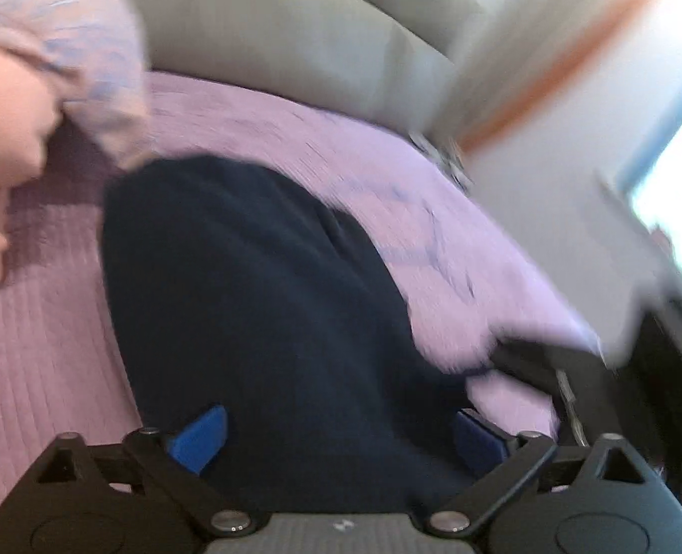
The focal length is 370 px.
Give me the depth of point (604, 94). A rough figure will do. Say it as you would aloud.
One hundred eighteen centimetres
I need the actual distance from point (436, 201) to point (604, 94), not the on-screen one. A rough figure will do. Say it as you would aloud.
One hundred fifteen centimetres
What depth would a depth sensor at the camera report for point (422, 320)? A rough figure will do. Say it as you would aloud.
Forty-two centimetres
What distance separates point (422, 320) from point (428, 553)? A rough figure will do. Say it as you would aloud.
Thirty-eight centimetres
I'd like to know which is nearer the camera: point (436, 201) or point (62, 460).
Point (62, 460)
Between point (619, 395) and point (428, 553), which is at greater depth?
Point (619, 395)
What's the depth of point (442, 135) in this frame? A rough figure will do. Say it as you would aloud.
One hundred fifty-seven centimetres
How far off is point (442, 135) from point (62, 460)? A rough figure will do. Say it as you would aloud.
One hundred seventy-two centimetres
